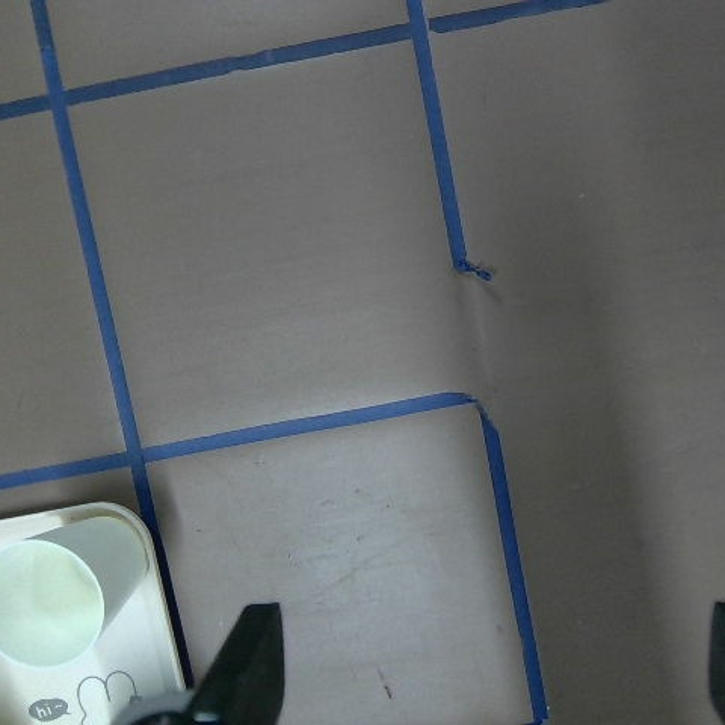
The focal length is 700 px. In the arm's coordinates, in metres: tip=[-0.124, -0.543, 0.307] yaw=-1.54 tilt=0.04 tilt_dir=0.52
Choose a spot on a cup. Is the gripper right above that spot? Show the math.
Cup: pixel (50, 589)
Where the gripper would land: (476, 417)
Offset right in the picture ≈ -0.274 m
Offset up in the picture ≈ -0.106 m
Picture right, in the arm's axes = (cos(yaw), sin(yaw)) = (cos(-1.54), sin(-1.54)) = (0.031, -1.000)
Picture up, in the arm's axes = (-sin(yaw), cos(yaw)) = (1.000, 0.031)
Move = offset right × picture right + offset up × picture up = -0.274 × (0.031, -1.000) + (-0.106) × (1.000, 0.031) = (-0.114, 0.271) m
Goal = tip + move = (-0.124, -0.543) + (-0.114, 0.271) = (-0.238, -0.272) m
Length of the move = √((-0.114)² + 0.271²) = 0.294 m
Lined up (within 0.02 m)? 0.294 ≥ 0.02, so no
